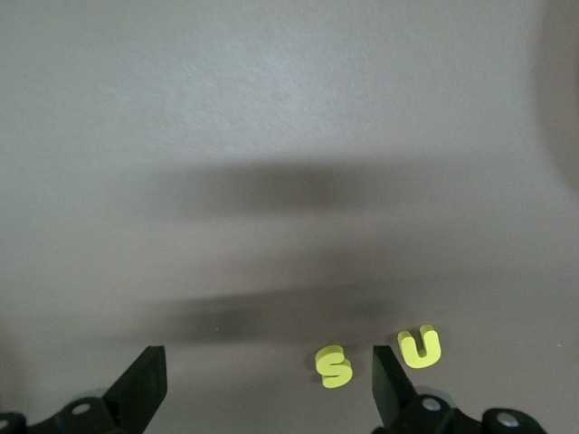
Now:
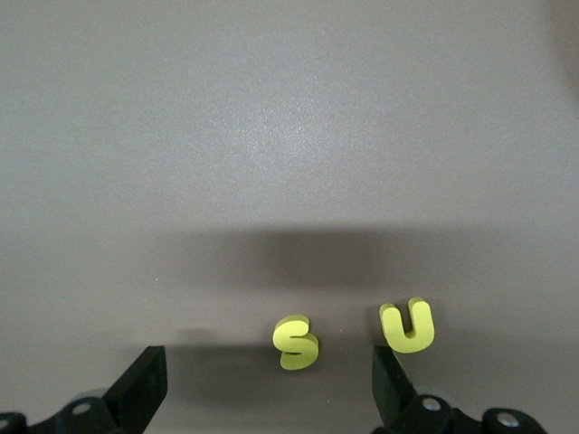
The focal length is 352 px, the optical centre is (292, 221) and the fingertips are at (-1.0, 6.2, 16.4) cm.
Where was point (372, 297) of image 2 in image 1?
[391, 325]
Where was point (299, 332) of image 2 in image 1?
[337, 360]
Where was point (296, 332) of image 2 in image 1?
[335, 360]
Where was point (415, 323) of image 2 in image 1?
[426, 346]
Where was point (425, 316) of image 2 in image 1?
[434, 340]
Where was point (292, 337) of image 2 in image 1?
[331, 364]
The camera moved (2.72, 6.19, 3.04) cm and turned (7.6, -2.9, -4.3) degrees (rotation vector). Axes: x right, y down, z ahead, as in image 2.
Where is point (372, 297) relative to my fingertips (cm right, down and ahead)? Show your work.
Match in image 1: (391, 325)
Lens distortion: small
Corrected for the turn = (391, 325) rotated by (-7.6, 2.9, 4.3) degrees = (406, 389)
Parallax in y = 389 - 297 = 92 px
Pixels from centre = 389 - 221 = 168 px
Depth = (focal length * move down - pixels from centre * move ahead) / parallax = (352 * 6.19 - 168 * 3.04) / 92 = (2178.88 - 510.72) / 92 = 1668.16 / 92 = 18.1 cm
Right of the camera = (x - centre x) * depth / focal length = (372 - 292) * 18.1 / 352 = 4.1 cm
Down from the camera = (y - centre y) * depth / focal length = (297 - 221) * 18.1 / 352 = 3.9 cm
Offset = (right, down, depth) - fingertips = (4.1, 3.9, 18.1) - (-1.0, 6.2, 16.4) = (5.1, -2.3, 1.7) cm
Between the fingers? no
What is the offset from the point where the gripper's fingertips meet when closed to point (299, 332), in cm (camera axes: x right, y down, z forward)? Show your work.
Match in image 1: (337, 360)
Lens distortion: small
Corrected for the turn = (337, 360) rotated by (-7.6, 2.9, 4.3) degrees = (346, 423)
Parallax in y = 423 - 332 = 91 px
Pixels from centre = 423 - 221 = 202 px
Depth = (focal length * move down - pixels from centre * move ahead) / parallax = (352 * 6.19 - 202 * 3.04) / 91 = (2178.88 - 614.08) / 91 = 1564.8 / 91 = 17.2 cm
Right of the camera = (x - centre x) * depth / focal length = (299 - 292) * 17.2 / 352 = 0.3 cm
Down from the camera = (y - centre y) * depth / focal length = (332 - 221) * 17.2 / 352 = 5.4 cm
Offset = (right, down, depth) - fingertips = (0.3, 5.4, 17.2) - (-1.0, 6.2, 16.4) = (1.3, -0.8, 0.8) cm
Between the fingers? maybe
